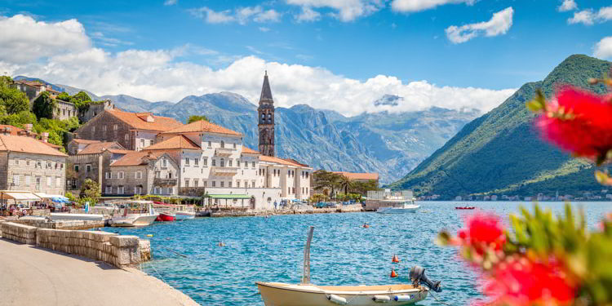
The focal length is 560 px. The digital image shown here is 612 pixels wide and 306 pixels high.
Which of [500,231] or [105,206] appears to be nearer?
[500,231]

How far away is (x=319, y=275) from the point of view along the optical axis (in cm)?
2850

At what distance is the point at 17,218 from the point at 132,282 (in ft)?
131

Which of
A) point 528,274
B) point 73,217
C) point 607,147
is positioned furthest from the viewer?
point 73,217

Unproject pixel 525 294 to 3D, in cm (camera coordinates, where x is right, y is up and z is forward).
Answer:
(98, -63, 252)

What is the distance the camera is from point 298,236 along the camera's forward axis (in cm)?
5438

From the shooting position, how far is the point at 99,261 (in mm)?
20859

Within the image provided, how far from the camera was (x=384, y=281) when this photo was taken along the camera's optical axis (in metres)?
27.0

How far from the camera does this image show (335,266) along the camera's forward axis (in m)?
32.2

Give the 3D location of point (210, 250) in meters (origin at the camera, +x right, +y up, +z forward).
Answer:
(-6.72, -6.81, 39.47)

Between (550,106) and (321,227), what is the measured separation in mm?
67155

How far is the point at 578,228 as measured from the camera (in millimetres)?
2957

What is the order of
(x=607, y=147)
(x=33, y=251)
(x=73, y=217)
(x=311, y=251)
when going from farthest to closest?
(x=73, y=217) → (x=311, y=251) → (x=33, y=251) → (x=607, y=147)

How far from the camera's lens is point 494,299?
3.11 m

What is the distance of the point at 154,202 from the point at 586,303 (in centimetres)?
8040

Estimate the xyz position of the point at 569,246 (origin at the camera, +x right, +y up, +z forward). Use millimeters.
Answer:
(1300, -464, 2781)

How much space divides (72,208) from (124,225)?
11.7 m

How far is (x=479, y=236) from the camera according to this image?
320 cm

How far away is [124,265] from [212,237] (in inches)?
1268

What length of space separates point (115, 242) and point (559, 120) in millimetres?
18765

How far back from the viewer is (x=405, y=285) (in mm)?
21125

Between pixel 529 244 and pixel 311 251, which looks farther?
pixel 311 251

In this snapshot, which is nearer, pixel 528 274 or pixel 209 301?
pixel 528 274
